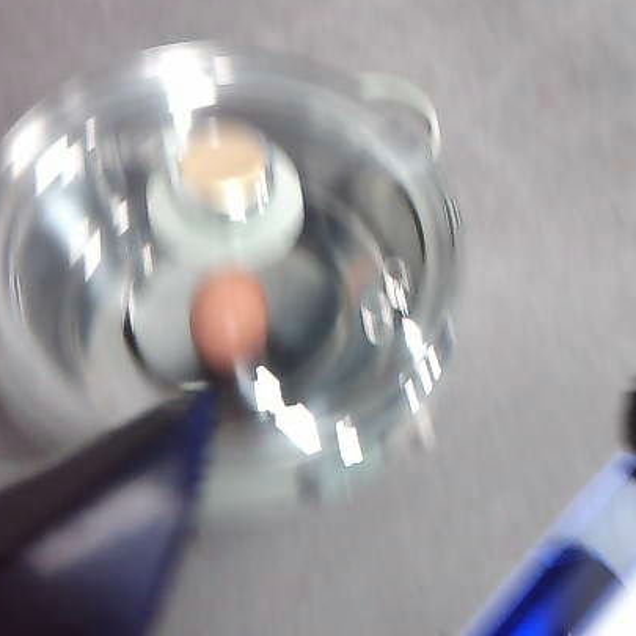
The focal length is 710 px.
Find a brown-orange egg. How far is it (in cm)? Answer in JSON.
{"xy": [230, 302], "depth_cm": 41.6}
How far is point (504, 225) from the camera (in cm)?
56.9
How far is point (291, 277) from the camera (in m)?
0.494
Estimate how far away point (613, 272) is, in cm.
56.8
